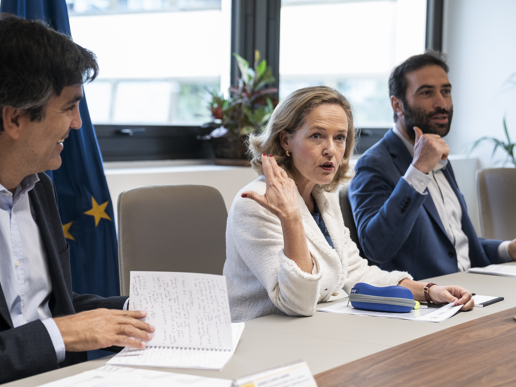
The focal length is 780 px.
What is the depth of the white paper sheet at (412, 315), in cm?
184.1
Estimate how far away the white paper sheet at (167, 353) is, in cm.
140.3
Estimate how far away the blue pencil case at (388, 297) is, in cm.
185.6
